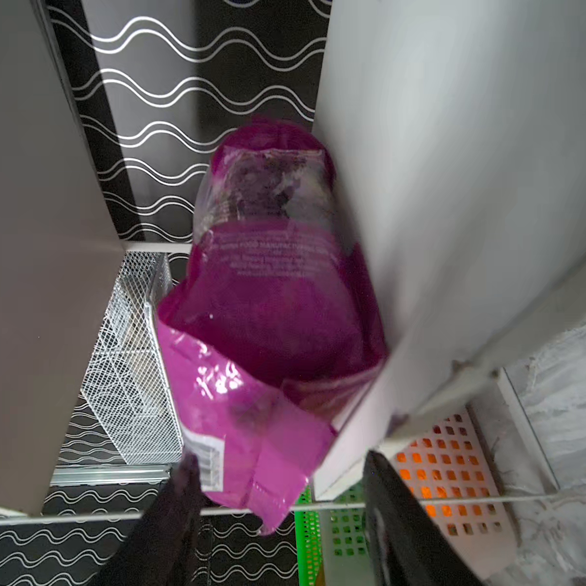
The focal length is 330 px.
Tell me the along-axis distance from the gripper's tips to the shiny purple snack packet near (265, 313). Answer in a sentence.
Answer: Ignoring sideways offset, the shiny purple snack packet near (265, 313) is ahead of the fingertips along the tool axis by 20 millimeters.
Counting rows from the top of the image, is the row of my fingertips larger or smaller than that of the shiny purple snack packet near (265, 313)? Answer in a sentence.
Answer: The row number is larger for the fingertips.
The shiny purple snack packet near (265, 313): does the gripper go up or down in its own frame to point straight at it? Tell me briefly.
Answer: Go up.
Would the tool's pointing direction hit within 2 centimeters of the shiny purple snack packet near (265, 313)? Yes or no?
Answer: No
